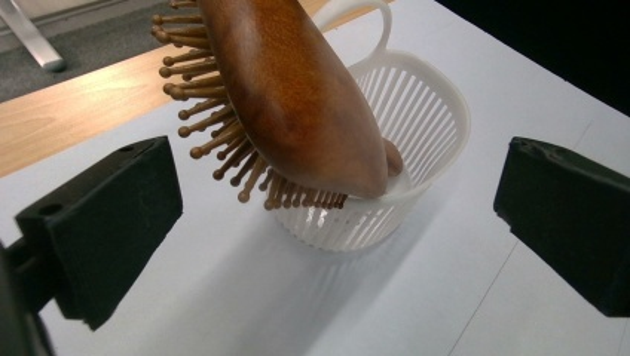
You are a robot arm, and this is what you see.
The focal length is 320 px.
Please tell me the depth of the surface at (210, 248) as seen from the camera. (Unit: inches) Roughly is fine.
9 in
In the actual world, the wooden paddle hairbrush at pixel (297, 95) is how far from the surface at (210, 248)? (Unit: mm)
184 mm
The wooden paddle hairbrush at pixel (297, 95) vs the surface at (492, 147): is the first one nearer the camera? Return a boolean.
true
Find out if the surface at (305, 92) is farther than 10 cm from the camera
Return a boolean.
false
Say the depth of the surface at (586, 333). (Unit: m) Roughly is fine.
0.24 m
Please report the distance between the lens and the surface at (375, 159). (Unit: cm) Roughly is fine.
12 cm
